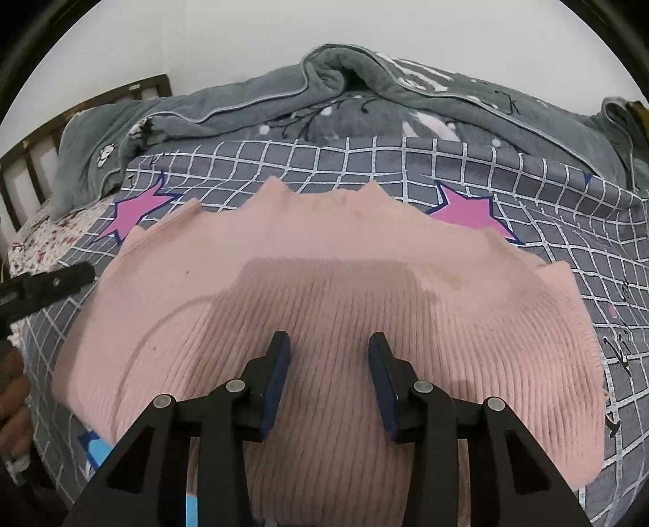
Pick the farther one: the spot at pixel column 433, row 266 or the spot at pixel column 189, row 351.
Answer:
the spot at pixel column 433, row 266
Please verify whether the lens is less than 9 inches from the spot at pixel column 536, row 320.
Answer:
yes
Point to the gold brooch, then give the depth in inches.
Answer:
This image doesn't seem to have a gold brooch in it.
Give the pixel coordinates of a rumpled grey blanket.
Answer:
column 365, row 106
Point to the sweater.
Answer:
column 325, row 324
